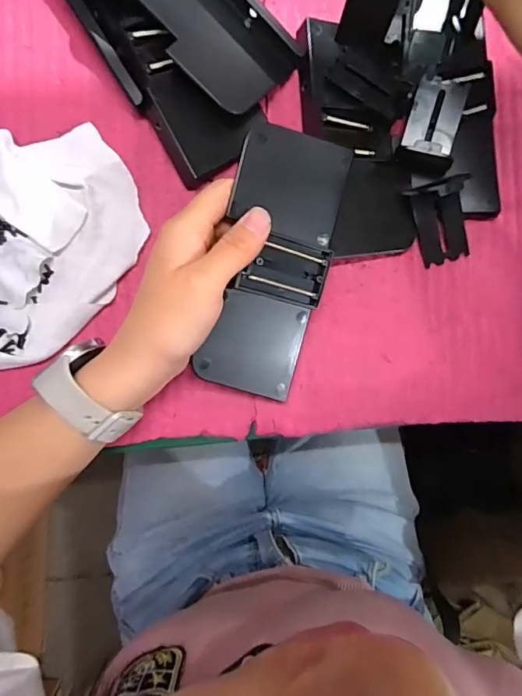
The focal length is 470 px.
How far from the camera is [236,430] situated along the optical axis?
1.086 ft

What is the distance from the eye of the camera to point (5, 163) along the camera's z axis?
0.304m

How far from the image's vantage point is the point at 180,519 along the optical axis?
52.2 cm

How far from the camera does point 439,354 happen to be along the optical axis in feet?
1.136

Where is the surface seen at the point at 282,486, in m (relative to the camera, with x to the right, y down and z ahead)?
(0.026, 0.168, 0.575)

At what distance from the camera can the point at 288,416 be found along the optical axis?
0.332 m

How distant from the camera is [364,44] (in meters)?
0.327

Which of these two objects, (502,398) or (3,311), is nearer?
(3,311)

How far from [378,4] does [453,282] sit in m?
0.192

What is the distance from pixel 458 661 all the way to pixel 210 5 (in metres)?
0.419

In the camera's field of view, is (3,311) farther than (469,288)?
No

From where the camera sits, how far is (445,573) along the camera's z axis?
94.5 cm

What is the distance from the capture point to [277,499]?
58.0 centimetres

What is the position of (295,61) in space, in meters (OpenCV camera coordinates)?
(0.025, -0.203, 0.336)

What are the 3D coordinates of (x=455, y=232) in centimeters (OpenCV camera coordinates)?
(14.0, -8.3, 34.1)

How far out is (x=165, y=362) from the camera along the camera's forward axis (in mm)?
258

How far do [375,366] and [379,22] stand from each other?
232 mm

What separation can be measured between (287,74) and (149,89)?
9.9 centimetres

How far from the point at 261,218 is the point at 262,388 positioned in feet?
0.367

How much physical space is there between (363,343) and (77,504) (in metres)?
0.935

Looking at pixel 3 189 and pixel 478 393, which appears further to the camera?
pixel 478 393
